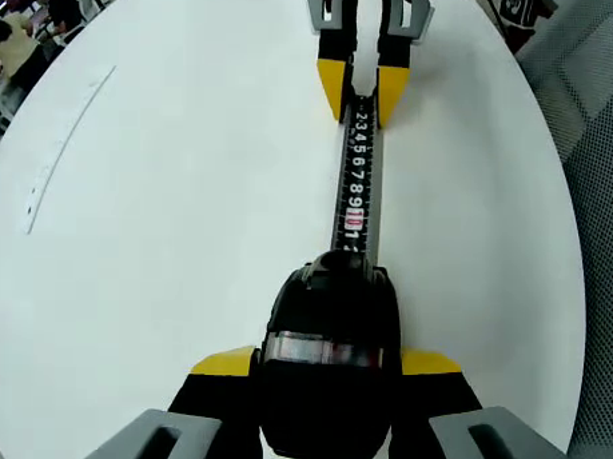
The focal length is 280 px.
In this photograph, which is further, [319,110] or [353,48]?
[319,110]

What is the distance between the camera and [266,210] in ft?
0.637

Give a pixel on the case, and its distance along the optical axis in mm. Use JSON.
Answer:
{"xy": [327, 342], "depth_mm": 79}

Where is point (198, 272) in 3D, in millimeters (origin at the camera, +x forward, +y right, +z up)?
(187, -76, -31)

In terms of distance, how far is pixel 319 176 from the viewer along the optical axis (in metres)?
0.196

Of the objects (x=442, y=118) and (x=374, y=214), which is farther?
(x=442, y=118)

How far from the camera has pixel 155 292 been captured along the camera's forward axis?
0.188 meters

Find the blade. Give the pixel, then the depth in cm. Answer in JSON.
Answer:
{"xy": [354, 187], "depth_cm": 18.3}

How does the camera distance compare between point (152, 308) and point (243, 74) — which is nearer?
point (152, 308)

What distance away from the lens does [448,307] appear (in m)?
0.150

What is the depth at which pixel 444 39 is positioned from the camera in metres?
0.234

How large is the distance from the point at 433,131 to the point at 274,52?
0.191m

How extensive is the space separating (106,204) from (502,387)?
0.357 metres

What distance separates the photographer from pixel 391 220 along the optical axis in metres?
0.176

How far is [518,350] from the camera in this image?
0.423 ft

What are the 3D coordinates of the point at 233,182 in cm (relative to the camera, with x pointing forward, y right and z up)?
(20.8, -5.6, 3.5)

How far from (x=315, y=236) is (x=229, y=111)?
5.85 inches

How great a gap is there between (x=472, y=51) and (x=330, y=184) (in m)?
0.228

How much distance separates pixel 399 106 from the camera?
20.7 cm
